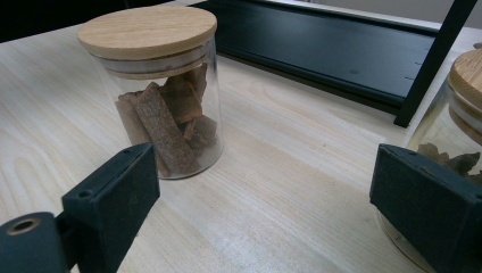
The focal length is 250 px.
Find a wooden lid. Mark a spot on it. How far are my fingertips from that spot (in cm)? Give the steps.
Where the fingertips would meet: pixel (260, 151), depth ≈ 11.2 cm
Wooden lid: pixel (142, 33), depth ≈ 11.2 cm
Ahead = object depth - fingertip depth = 11.2 - 11.2 = 0.0 cm
Right of the fingertips ≈ -5.4 cm
Down from the fingertips ≈ -5.4 cm
Distance = √(ahead² + right² + down²) = √(0.0² + (-5.4)² + (-5.4)²) = 7.6 cm
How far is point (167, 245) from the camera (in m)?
0.127
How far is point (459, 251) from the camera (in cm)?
6.1
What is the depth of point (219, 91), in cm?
24.1
